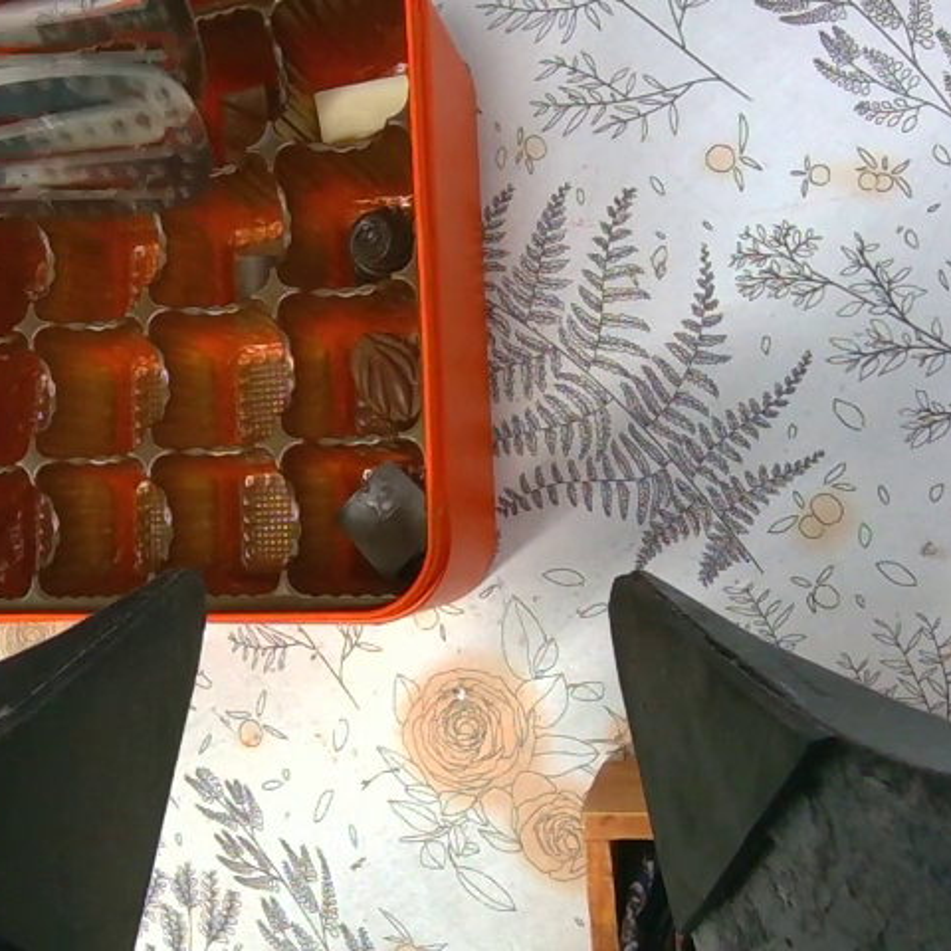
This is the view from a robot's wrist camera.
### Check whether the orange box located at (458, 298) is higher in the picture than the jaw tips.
Yes.

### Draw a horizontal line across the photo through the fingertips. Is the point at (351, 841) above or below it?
In the photo, the point at (351, 841) is below the fingertips.

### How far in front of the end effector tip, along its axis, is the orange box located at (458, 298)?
4.5 in or so.

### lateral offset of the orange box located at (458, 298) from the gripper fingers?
About 0.6 in to the right.

